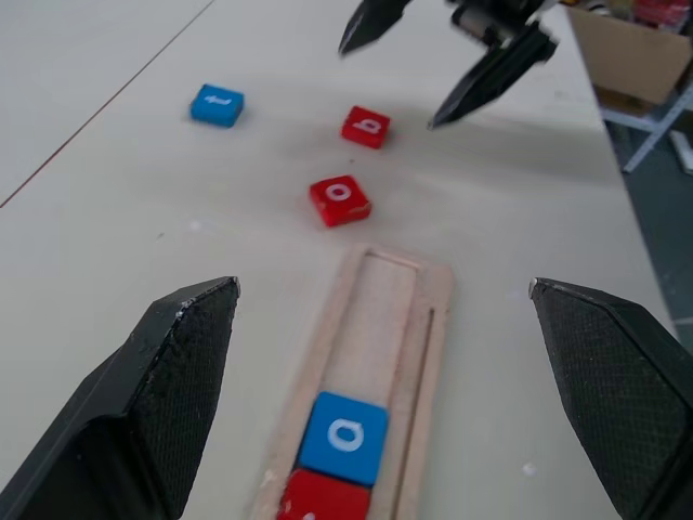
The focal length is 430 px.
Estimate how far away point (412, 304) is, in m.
0.21
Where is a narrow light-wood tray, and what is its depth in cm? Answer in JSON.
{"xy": [376, 349], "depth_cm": 19.6}
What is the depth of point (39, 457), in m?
0.05
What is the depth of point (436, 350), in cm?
20.1
